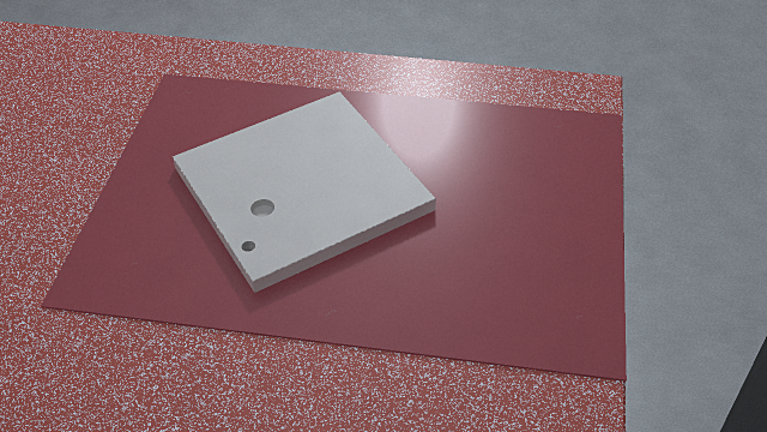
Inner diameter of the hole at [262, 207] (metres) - 0.020 m
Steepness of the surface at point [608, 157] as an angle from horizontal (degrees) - 0 degrees
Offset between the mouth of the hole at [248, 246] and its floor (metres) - 0.010 m
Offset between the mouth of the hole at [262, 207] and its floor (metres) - 0.007 m
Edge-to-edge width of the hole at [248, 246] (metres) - 0.011 m
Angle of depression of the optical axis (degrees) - 47 degrees
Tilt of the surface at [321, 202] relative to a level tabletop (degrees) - 0 degrees
